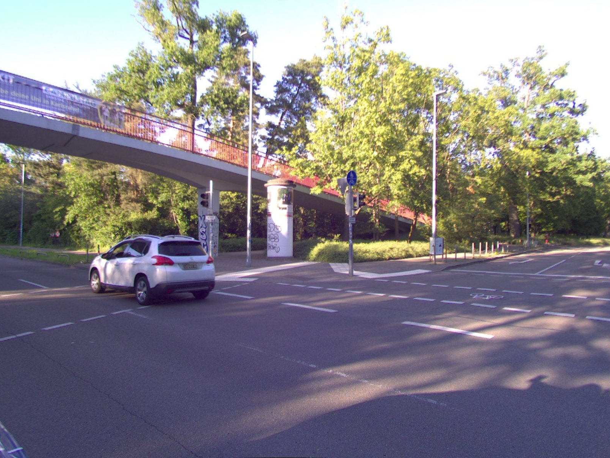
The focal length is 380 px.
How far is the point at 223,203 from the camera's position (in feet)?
96.8

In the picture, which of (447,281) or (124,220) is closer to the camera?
(447,281)

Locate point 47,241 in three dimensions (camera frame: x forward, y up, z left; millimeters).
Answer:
(37417, -1193, 26184)

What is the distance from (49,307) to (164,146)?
36.3 ft

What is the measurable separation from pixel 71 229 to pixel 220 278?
30306mm

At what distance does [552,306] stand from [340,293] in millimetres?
4990

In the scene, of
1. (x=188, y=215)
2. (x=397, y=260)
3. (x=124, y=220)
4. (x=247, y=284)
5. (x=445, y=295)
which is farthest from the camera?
(x=188, y=215)

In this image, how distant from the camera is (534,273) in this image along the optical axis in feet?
52.0

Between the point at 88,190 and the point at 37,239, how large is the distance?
15.9 metres

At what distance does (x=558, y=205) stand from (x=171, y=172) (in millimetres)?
57535

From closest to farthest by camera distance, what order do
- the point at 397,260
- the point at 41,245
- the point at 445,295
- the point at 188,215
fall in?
the point at 445,295 < the point at 397,260 < the point at 188,215 < the point at 41,245

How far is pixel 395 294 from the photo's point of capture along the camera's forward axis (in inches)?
427

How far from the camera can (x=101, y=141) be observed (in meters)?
15.2

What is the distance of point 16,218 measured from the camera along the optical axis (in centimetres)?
4095

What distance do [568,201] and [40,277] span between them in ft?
182

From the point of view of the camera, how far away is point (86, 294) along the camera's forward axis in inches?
386

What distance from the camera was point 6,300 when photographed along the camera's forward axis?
27.9 feet

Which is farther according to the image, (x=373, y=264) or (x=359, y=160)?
(x=359, y=160)

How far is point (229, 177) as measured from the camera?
2139cm

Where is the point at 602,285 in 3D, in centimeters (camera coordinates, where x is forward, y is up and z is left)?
(1196, -166, -896)

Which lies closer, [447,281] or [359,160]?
[447,281]

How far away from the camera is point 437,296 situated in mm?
10298

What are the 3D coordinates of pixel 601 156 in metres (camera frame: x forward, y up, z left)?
(44.00, 7.81, -32.89)
